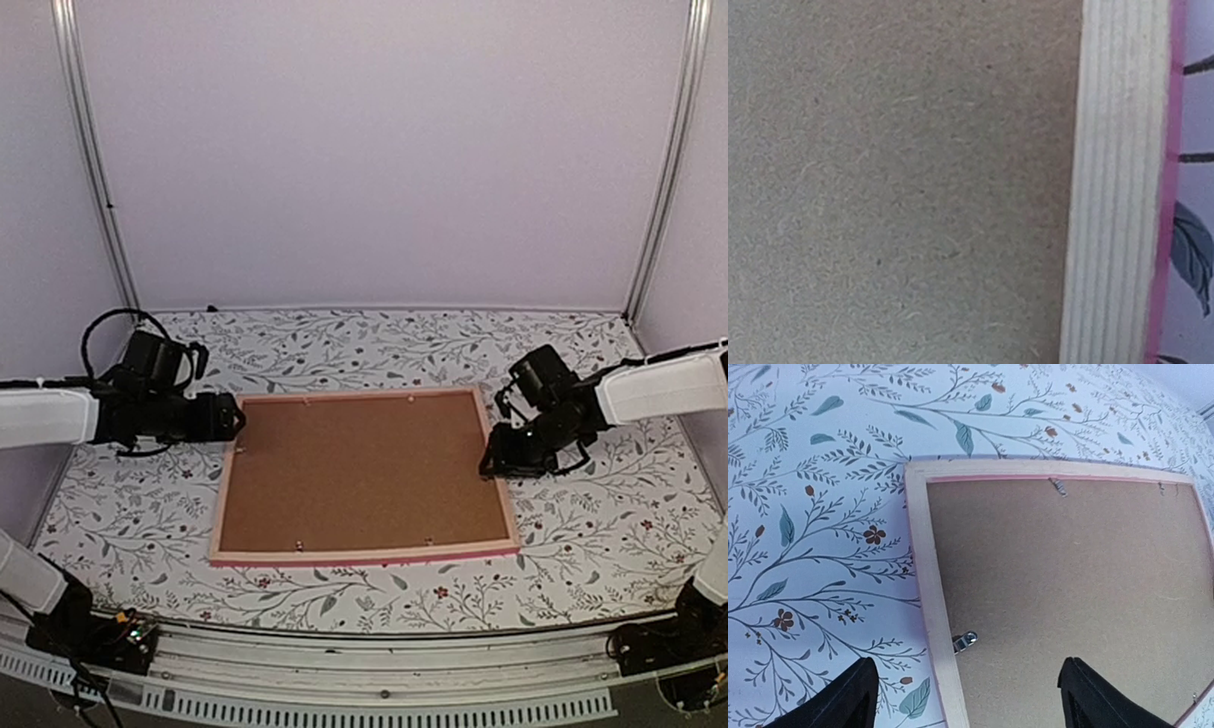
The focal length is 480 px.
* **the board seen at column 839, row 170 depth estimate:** 115 mm.
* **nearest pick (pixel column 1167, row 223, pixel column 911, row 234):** Pixel column 1167, row 223.
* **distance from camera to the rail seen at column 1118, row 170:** 76 mm.
